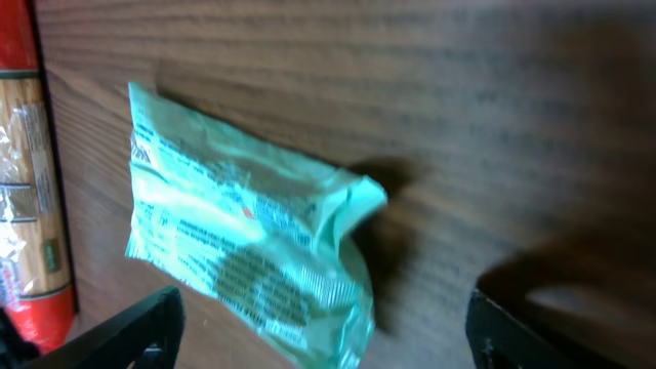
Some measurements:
What lateral correction lines the TCP up with the crinkled green packet at (x=247, y=213) in millimeters? A rough figure will do. Left: 23 mm
how much further does the gripper need to advance to be level with the crinkled green packet at (x=247, y=213)
[millimeters] A rough figure will do. 15 mm
